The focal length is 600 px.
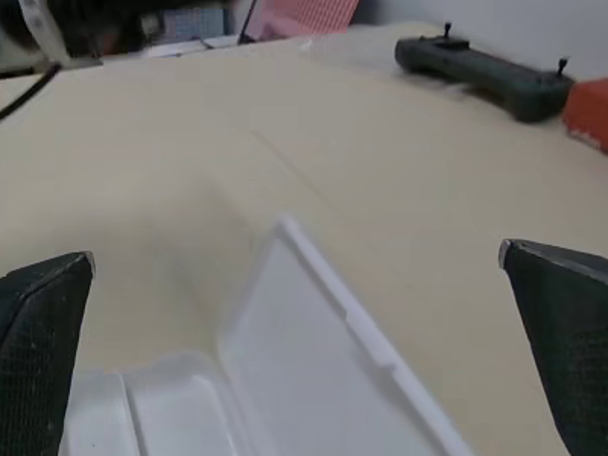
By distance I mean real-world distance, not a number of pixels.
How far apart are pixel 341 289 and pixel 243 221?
207mm

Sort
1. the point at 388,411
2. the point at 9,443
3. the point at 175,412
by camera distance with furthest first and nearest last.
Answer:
the point at 175,412
the point at 388,411
the point at 9,443

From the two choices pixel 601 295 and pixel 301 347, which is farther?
pixel 301 347

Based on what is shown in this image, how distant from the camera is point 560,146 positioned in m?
0.589

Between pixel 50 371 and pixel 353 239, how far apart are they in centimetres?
36.4

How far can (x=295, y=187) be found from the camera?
0.494m

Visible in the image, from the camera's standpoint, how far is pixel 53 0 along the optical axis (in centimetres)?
25.2

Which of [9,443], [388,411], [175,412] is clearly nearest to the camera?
[9,443]

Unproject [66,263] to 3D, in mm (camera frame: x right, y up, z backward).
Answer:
(-37, -6, -90)

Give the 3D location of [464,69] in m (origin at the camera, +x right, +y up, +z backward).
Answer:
(0.181, 0.181, -0.694)

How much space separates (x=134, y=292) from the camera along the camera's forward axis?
1.201 ft

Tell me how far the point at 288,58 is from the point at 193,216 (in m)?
0.399

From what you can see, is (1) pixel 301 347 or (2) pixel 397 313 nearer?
(1) pixel 301 347

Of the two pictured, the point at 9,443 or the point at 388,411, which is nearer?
the point at 9,443

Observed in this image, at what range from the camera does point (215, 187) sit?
0.483 metres

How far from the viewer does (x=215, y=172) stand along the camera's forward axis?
1.662ft

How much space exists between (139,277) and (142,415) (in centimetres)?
10.8

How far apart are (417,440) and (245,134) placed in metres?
0.419

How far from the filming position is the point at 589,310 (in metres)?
0.082

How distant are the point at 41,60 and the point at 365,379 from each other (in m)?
0.212

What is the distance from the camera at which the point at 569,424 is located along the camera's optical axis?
8.7 cm

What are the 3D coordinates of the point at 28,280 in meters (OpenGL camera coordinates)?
(-0.037, -0.007, -0.078)

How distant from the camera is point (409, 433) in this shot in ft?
0.675
